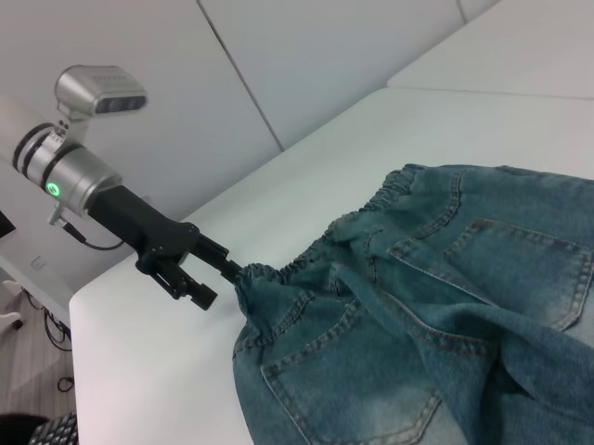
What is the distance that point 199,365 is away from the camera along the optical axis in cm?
52.2

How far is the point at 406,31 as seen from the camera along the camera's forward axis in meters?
0.947

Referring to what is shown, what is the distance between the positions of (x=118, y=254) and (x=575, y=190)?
685 millimetres

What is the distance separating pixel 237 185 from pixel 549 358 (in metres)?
0.648

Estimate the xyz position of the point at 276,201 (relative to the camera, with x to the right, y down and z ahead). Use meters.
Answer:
(-0.037, -0.030, 0.763)

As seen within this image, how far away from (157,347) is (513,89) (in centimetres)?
51.0

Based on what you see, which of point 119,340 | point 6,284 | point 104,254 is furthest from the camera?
point 6,284

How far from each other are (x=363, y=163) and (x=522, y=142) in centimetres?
21.2

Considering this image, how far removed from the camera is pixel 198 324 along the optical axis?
588 mm

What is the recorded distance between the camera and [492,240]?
442 mm

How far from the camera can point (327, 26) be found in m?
0.893

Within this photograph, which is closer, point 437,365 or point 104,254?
point 437,365

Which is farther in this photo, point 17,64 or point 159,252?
point 17,64

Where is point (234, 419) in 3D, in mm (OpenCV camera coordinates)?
(-53, 151, 435)

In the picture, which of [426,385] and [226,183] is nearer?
[426,385]

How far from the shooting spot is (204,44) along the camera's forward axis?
2.727ft

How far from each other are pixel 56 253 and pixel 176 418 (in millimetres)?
488

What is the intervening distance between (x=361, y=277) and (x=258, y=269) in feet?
0.387

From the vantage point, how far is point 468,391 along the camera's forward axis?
0.330m

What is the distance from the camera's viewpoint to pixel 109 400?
1.808 feet

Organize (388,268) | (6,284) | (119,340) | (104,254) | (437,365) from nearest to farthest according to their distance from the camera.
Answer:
(437,365)
(388,268)
(119,340)
(104,254)
(6,284)

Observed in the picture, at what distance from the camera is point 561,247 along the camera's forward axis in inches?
15.76

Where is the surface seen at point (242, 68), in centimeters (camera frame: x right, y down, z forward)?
(-9.3, -23.9, 86.4)
